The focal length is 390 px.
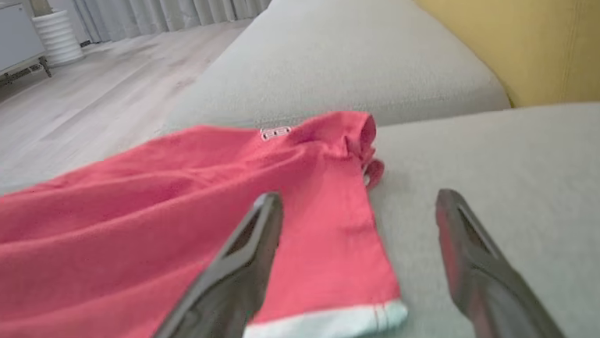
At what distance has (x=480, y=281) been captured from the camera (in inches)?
2.97

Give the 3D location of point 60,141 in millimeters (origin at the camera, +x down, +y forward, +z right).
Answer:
(-109, 1672, -952)

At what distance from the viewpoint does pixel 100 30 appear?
3716 millimetres

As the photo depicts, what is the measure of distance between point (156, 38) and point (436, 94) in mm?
3372

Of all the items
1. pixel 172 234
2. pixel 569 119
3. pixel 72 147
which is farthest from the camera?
pixel 72 147

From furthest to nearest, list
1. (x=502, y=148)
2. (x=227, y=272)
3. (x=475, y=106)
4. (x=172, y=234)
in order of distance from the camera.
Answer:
1. (x=475, y=106)
2. (x=502, y=148)
3. (x=172, y=234)
4. (x=227, y=272)

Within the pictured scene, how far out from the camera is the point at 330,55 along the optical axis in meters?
0.672

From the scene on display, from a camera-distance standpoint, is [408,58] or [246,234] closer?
[246,234]

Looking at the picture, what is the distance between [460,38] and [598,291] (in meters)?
0.729

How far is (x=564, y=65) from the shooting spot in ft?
1.495

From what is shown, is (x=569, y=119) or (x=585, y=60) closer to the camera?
(x=569, y=119)

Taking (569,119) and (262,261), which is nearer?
(262,261)

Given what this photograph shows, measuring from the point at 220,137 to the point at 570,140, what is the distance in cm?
29.4

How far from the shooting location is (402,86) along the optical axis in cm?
55.2

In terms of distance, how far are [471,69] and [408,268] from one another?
0.463 m

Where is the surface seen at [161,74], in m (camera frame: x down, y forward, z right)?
(-0.534, 2.309, -0.777)

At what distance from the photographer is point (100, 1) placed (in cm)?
359.4

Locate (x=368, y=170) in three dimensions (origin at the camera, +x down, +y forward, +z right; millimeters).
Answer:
(1, 282, 51)

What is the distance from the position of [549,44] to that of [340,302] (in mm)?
469

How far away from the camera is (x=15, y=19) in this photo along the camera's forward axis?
2582 mm

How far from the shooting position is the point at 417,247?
22.5cm

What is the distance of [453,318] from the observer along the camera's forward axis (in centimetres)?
18.0

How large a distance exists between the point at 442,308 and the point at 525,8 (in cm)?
49.1
